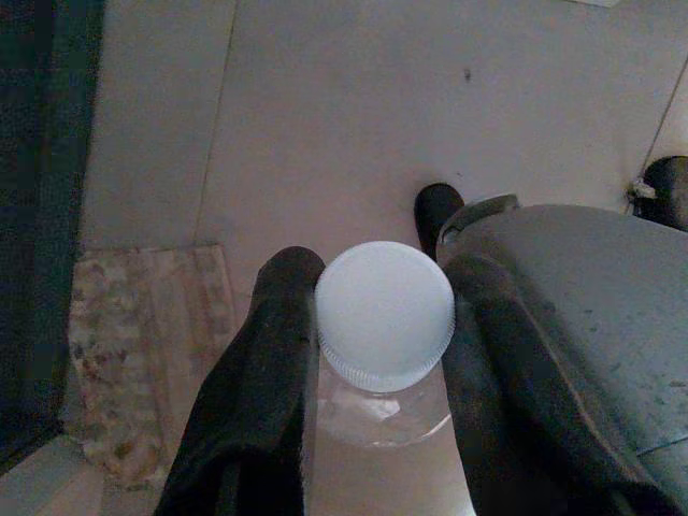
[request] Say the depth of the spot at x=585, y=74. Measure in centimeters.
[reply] 56.3 centimeters or so.
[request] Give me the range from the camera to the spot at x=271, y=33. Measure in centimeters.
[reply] Roughly 59.2 centimeters.
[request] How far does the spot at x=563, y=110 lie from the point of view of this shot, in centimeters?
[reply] Estimated at 57.3 centimeters.
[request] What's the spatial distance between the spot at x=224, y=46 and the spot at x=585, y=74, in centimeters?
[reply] About 48.3 centimeters apart.
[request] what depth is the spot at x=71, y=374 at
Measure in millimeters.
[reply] That's 716 millimeters.
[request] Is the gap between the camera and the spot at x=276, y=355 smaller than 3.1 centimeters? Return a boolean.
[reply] false
